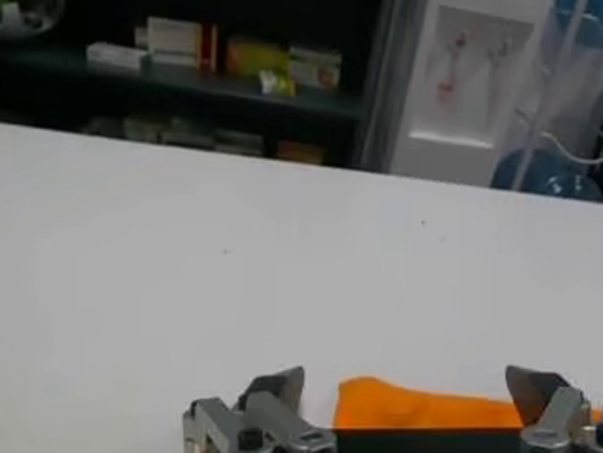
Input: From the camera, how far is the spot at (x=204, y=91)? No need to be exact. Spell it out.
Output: Five feet
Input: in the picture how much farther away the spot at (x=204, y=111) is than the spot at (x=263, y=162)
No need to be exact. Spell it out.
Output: Four feet
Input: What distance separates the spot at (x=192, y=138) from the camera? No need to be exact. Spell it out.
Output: Five feet
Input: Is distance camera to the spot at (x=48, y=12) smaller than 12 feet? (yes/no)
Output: Yes
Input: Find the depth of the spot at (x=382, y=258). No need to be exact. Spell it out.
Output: One foot
